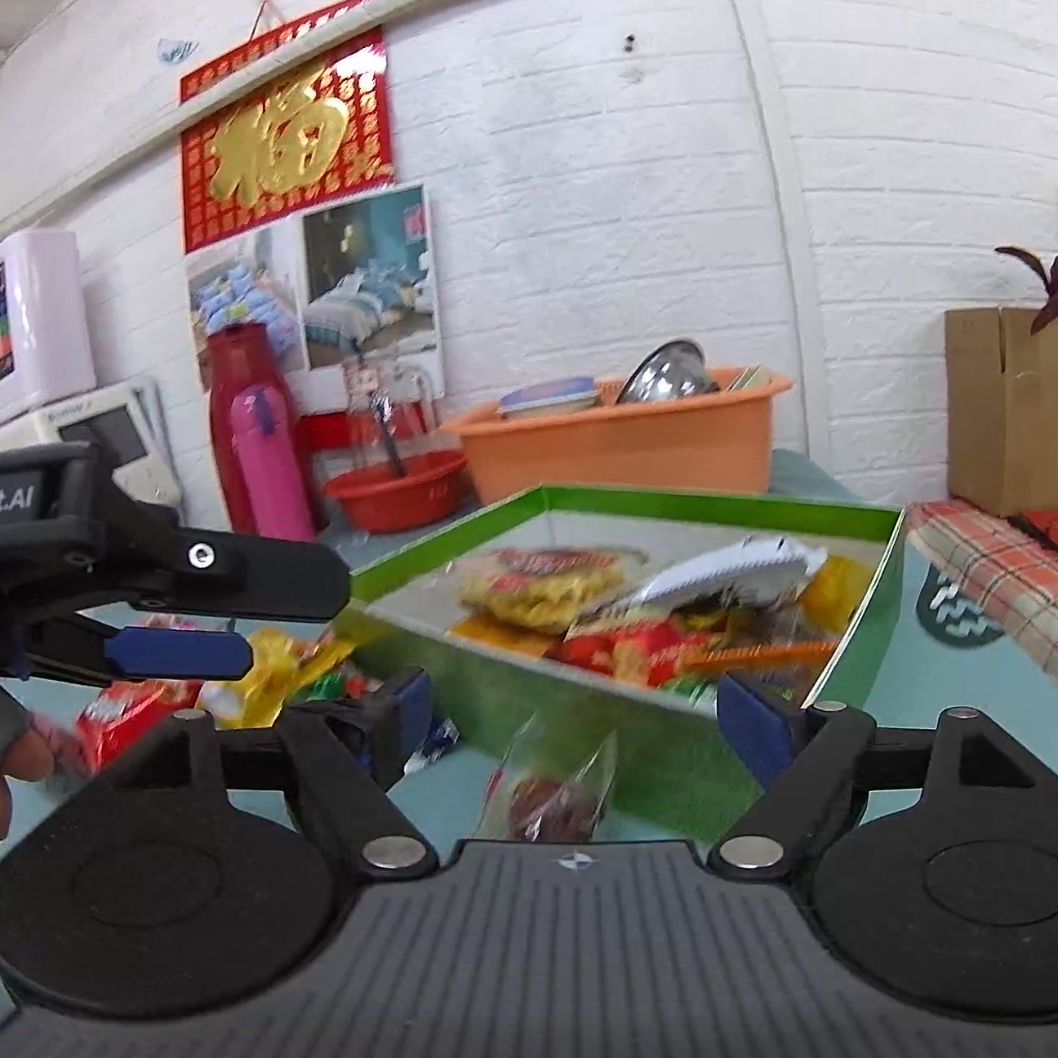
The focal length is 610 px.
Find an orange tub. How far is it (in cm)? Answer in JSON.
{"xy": [622, 437], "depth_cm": 48.7}
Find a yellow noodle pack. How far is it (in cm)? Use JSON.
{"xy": [549, 585], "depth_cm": 30.0}
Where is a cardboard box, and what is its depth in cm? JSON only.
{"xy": [1040, 404], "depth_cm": 53.5}
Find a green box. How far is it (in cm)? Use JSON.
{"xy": [876, 585], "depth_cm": 23.6}
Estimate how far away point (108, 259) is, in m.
0.699
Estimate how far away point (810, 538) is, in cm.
34.5
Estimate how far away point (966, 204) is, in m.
0.596
